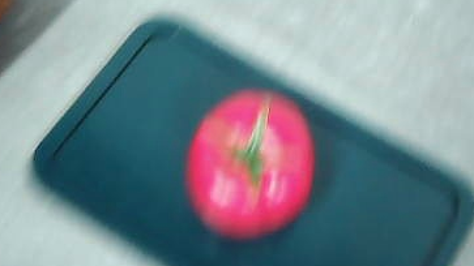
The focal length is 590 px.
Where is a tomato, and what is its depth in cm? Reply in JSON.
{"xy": [252, 150], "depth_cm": 32.9}
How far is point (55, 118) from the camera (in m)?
0.408
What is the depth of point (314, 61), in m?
0.427
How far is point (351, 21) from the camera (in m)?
0.440
